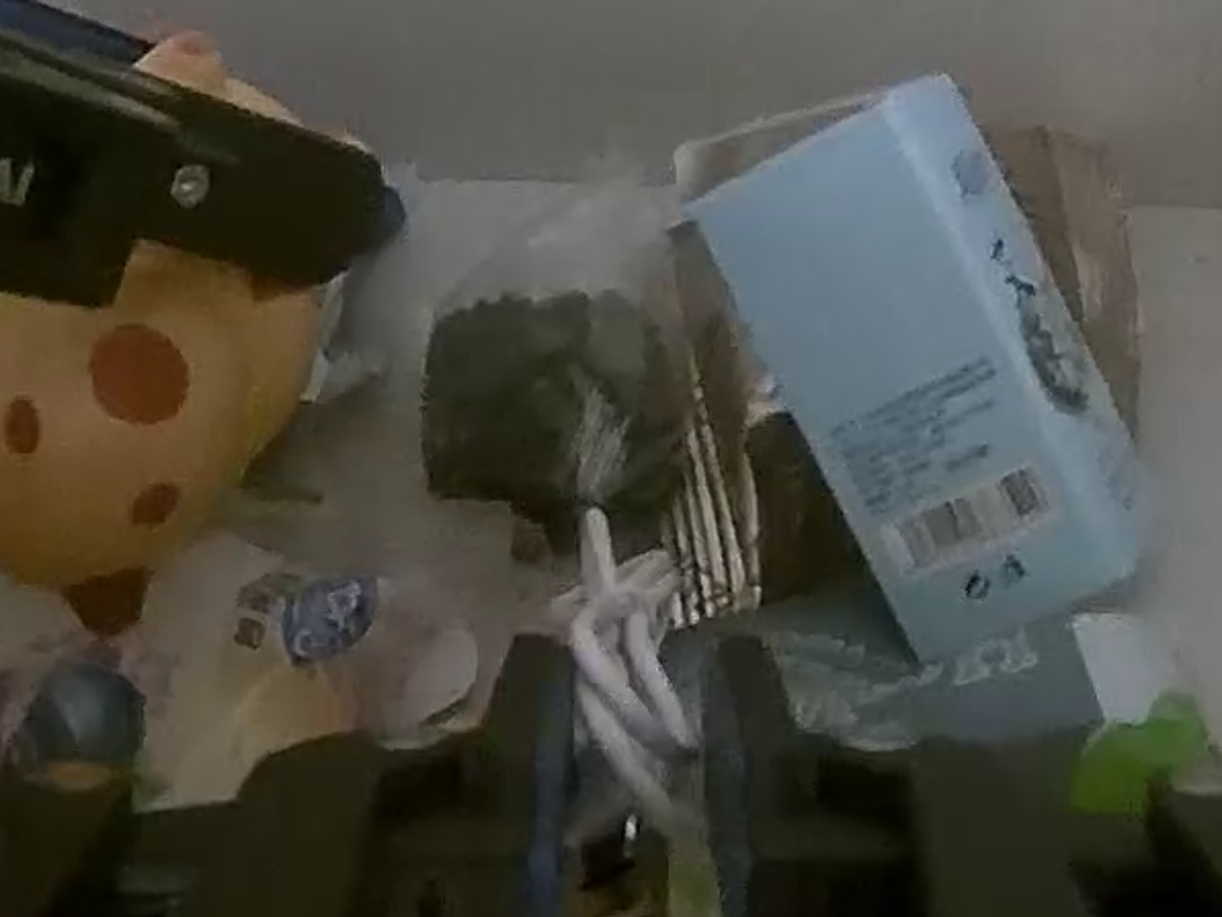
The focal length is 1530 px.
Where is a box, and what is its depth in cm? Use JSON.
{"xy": [894, 294], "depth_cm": 19.1}
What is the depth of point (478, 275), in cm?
30.0
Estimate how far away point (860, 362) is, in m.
0.194
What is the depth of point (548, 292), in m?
0.275
